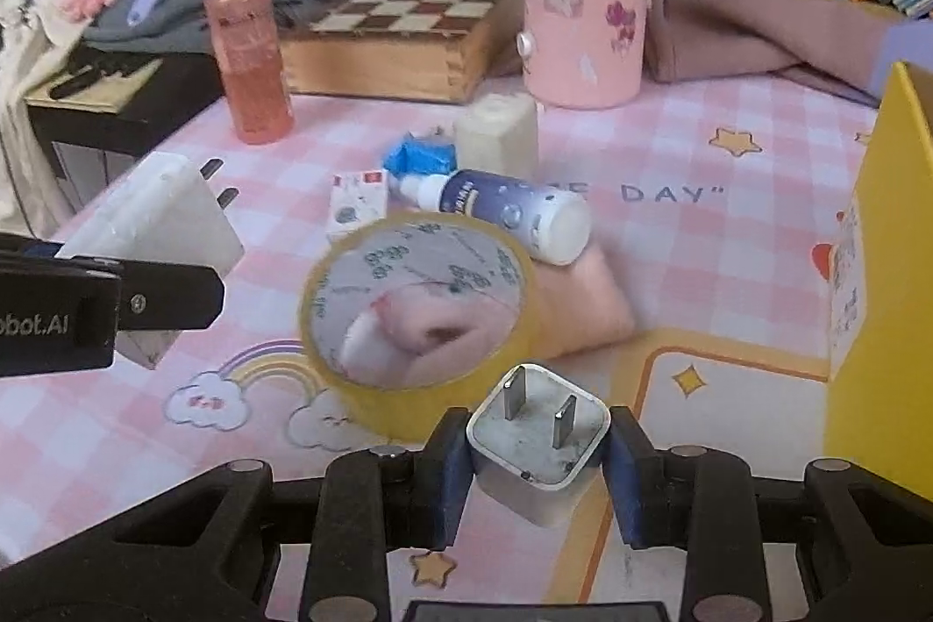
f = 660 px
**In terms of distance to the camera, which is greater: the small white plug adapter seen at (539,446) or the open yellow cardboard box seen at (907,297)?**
the open yellow cardboard box

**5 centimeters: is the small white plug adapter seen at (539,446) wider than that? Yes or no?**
no

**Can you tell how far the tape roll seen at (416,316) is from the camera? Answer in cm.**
about 27.7 centimeters

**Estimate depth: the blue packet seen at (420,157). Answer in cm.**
about 36.8 centimeters

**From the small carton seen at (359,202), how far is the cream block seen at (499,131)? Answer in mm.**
about 85 millimeters

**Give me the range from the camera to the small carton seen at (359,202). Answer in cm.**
about 34.3 centimeters

